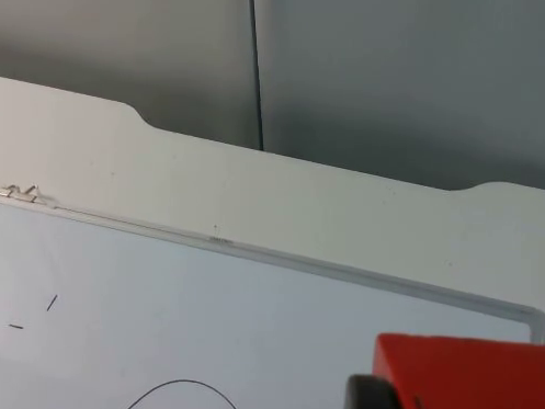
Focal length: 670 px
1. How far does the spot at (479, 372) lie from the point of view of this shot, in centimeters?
about 11.9 centimeters
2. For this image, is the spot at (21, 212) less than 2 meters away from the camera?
yes
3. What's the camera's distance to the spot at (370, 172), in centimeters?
about 78.1 centimeters
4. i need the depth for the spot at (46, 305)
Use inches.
about 22.9 inches
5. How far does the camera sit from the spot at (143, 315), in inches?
about 22.5 inches
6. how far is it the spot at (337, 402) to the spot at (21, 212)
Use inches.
about 14.3 inches
